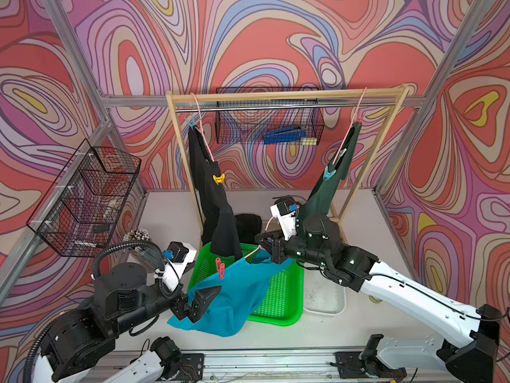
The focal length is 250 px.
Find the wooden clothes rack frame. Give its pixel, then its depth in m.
(172, 97), 0.606 m
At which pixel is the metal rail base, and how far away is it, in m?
(249, 378), 0.743 m
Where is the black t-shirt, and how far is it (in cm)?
(222, 231), 68.1 cm
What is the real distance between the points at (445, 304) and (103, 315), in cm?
57.5
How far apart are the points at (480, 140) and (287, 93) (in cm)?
58.2
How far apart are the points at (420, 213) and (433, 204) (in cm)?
7.5
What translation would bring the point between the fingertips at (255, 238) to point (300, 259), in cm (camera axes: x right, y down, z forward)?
10.2, 4.0, -9.3
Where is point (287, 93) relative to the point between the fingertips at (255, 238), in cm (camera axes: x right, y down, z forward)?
7.9, -37.2, -5.2
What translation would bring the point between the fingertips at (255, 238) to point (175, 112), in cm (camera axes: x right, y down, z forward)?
-20.7, -32.5, -4.6
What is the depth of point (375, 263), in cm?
50.4
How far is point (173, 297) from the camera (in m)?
0.473
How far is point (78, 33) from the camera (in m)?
0.757
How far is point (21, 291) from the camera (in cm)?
61.6
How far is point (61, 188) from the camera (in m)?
0.710
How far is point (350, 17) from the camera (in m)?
0.756
